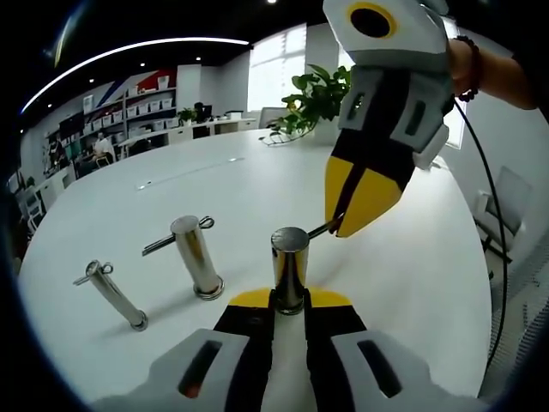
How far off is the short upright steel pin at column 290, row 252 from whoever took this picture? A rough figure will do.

~87 mm

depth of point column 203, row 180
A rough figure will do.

~331 mm

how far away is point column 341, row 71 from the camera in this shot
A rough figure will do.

~560 mm

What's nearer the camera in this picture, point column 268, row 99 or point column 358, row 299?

Point column 358, row 299

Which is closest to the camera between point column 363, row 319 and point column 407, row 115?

Point column 407, row 115

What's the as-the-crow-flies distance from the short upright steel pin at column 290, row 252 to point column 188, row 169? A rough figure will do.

~409 mm

